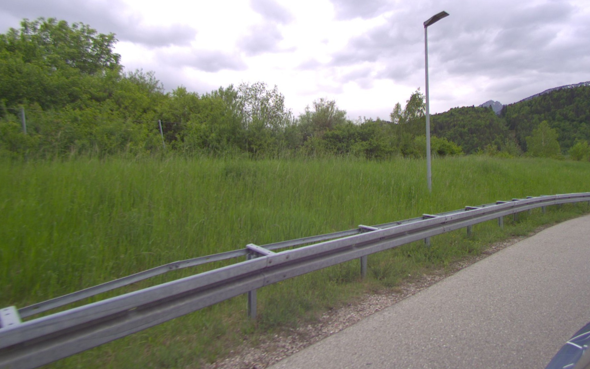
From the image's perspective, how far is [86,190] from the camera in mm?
5115

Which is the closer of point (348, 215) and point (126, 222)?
point (126, 222)

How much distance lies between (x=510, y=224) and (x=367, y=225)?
506cm

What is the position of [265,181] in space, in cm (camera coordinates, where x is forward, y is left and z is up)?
(802, 68, 6)

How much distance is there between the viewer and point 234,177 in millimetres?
7707

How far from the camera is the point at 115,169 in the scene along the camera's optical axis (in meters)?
5.96

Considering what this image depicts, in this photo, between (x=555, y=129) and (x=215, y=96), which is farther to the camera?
(x=555, y=129)

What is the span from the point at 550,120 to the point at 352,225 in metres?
73.0

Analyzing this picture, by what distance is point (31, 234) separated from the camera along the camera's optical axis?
14.4 ft

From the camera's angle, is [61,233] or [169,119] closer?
[61,233]

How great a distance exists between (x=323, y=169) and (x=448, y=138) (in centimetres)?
2523

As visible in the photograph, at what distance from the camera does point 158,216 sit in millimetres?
5248

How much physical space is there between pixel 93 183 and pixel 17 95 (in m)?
10.4

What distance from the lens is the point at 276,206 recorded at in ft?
23.2

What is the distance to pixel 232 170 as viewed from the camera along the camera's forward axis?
7.80m

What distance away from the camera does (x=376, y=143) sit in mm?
19791

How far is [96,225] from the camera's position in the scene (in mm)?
4687

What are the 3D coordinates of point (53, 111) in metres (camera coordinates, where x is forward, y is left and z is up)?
(11.17, 7.76, 2.26)

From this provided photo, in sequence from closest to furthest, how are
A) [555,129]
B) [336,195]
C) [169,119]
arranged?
[336,195] < [169,119] < [555,129]

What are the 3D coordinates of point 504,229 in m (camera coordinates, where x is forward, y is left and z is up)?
(8.63, -5.18, -1.06)

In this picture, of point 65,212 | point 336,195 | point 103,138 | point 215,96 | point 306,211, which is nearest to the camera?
point 65,212

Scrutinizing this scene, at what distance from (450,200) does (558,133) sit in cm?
6742

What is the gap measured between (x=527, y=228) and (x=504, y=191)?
24.0 feet
